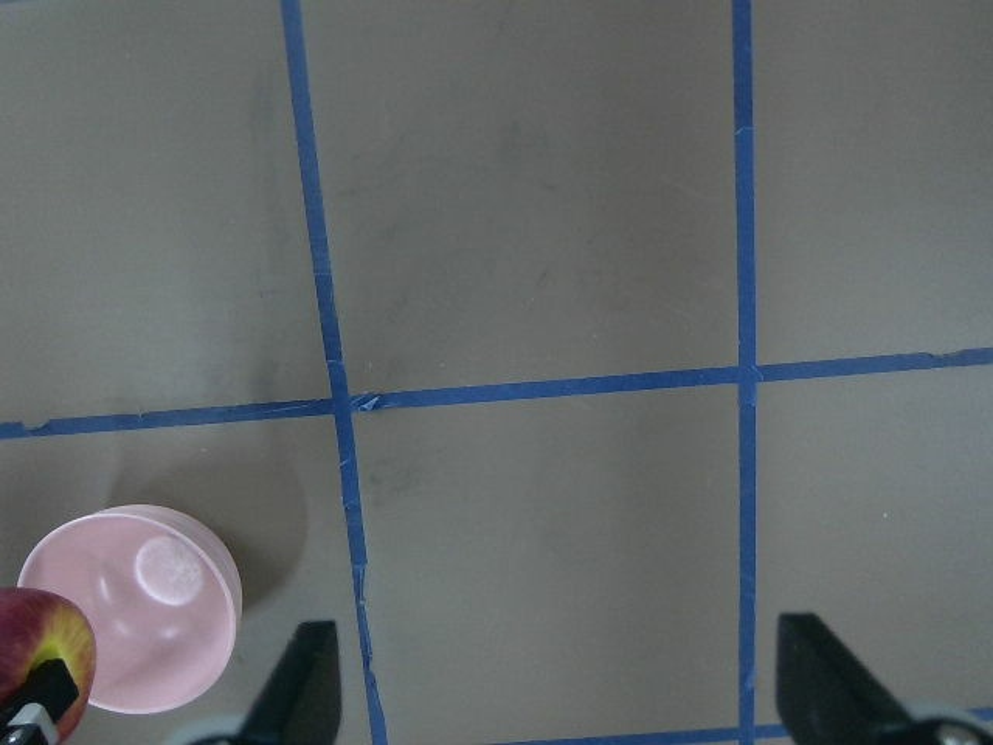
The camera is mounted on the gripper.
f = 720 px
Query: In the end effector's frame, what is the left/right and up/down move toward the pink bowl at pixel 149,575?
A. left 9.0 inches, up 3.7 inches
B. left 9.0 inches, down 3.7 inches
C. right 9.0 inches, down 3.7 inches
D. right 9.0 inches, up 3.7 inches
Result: B.
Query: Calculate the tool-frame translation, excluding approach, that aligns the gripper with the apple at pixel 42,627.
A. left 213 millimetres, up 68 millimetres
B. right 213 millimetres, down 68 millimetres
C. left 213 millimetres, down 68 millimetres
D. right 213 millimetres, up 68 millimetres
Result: C.
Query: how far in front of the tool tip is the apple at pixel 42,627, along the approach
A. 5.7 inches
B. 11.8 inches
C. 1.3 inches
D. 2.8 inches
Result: A.
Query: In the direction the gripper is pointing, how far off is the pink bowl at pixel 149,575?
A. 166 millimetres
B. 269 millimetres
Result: B.
